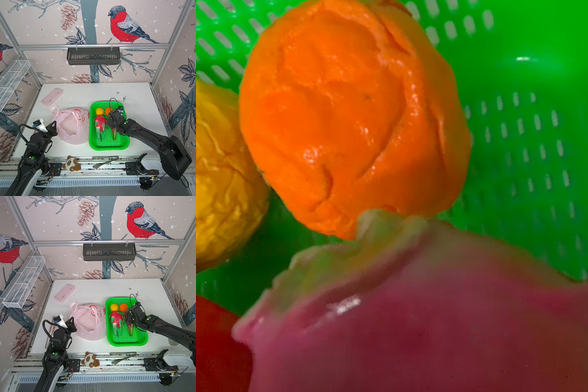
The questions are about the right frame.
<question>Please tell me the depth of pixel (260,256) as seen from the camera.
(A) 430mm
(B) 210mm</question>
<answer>B</answer>
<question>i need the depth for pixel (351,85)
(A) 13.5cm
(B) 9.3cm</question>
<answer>A</answer>
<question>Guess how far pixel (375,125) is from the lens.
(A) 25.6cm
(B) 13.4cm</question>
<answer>B</answer>
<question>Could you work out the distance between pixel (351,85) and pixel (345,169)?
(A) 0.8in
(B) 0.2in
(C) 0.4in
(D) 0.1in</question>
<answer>A</answer>
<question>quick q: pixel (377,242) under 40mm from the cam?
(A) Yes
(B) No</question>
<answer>B</answer>
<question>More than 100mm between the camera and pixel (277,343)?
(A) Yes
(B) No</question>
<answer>B</answer>
